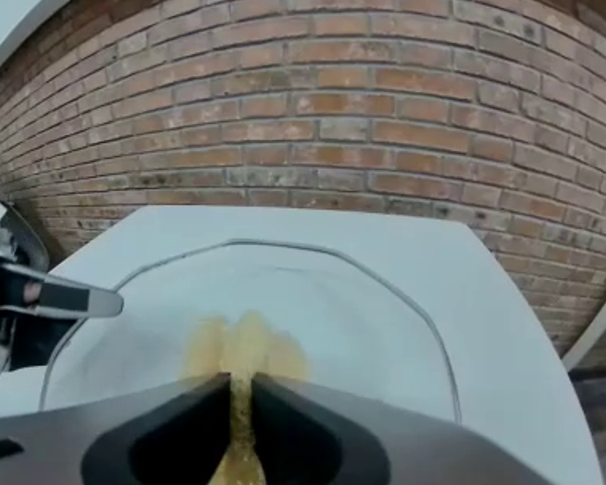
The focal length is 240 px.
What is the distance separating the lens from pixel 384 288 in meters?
0.337

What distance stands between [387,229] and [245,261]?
11.42 inches

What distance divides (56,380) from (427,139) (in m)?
0.804

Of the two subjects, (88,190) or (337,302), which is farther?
(88,190)

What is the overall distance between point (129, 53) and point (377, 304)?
0.880m

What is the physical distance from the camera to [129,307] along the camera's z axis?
0.868ft

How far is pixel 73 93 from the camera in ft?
1.769

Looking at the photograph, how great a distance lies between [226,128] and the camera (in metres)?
0.587

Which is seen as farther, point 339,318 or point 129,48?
point 129,48

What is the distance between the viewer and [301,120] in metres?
0.565

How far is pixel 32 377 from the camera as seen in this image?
0.143 metres

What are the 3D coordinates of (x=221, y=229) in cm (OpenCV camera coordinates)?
(-16.2, -2.7, 46.8)

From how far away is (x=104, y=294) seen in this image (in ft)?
0.529

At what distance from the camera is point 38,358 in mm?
118

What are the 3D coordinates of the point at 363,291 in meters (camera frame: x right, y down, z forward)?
(0.083, 0.065, 0.329)

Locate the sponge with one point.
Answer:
(240, 347)

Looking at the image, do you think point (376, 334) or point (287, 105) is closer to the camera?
point (376, 334)

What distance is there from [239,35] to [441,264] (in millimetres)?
647
